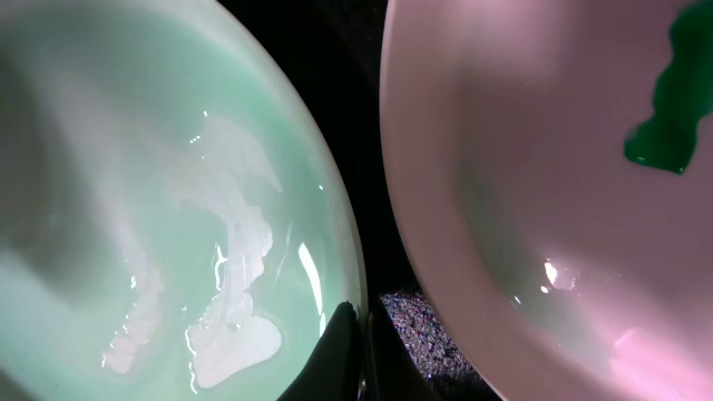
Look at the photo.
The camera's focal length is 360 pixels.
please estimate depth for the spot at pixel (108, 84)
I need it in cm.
The spot at pixel (108, 84) sits about 10.5 cm away.

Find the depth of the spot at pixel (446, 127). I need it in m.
Around 0.077 m.

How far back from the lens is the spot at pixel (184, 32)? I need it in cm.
The depth is 9.2 cm.

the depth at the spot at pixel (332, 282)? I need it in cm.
It's 10.3 cm away.

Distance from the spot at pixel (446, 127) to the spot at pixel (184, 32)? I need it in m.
It comes to 0.071 m.

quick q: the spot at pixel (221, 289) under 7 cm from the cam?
no

